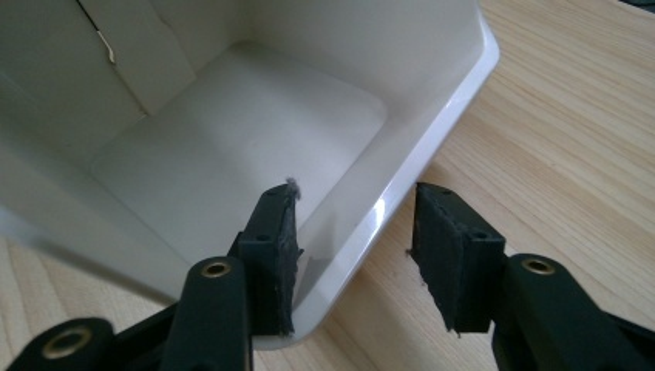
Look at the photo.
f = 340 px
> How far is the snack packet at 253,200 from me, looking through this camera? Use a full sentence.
I can't find the snack packet in this picture.
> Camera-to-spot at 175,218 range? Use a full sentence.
In camera coordinates, the spot at 175,218 has a depth of 17.4cm.
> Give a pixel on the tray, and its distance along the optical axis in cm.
232,139, 19.6cm
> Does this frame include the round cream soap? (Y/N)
N
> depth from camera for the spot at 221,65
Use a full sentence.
The range from the camera to the spot at 221,65 is 22.7cm.
